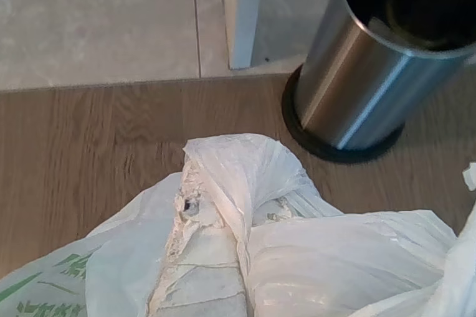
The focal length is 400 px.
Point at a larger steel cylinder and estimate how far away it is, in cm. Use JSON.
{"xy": [412, 12], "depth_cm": 60.2}
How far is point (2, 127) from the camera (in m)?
0.771
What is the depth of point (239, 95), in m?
0.784
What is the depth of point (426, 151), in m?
0.738
